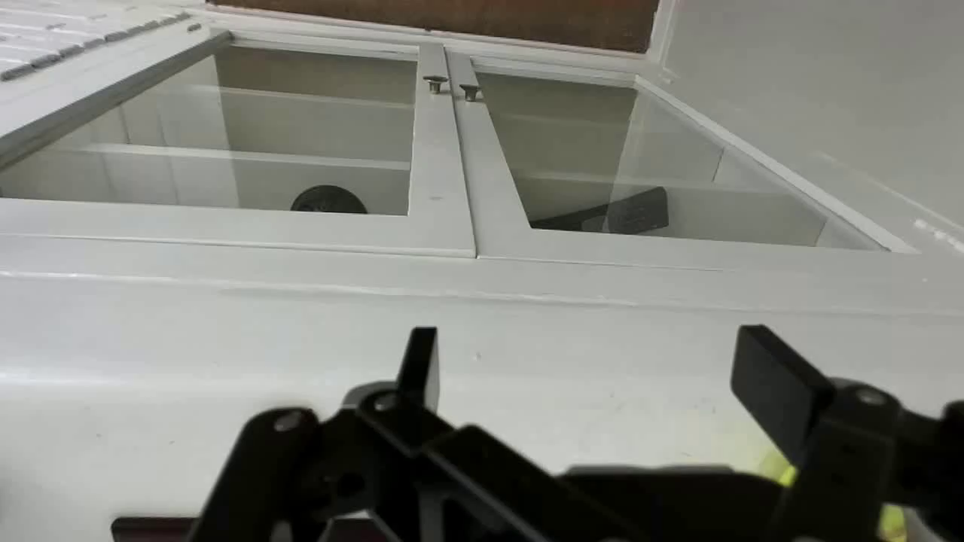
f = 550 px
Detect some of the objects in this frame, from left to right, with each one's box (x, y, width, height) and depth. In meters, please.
- white glass-door cabinet: [0, 19, 475, 238]; 0.605 m
- white glass-door cabinet: [448, 50, 499, 229]; 0.797 m

